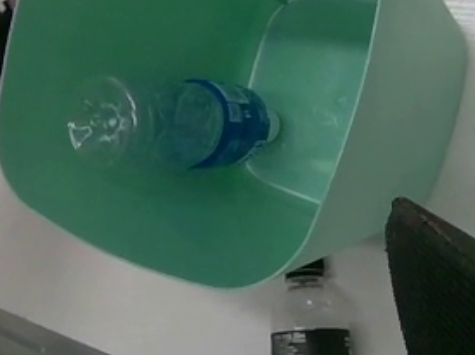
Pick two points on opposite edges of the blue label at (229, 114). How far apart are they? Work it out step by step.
Actual size ≈ 5.8 cm
Edges: (228, 85), (233, 163)
Apparent size = √((233 - 228)² + (163 - 85)²) = 78 px
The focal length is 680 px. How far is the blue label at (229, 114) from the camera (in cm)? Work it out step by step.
Distance = focal length × actual size / apparent size = 680 × 5.8 / 78 = 50.6 cm
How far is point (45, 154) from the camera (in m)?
0.402
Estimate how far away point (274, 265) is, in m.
0.320
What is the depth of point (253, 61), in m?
0.585
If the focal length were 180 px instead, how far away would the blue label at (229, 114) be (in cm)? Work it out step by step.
Distance = focal length × actual size / apparent size = 180 × 5.8 / 78 = 13.4 cm
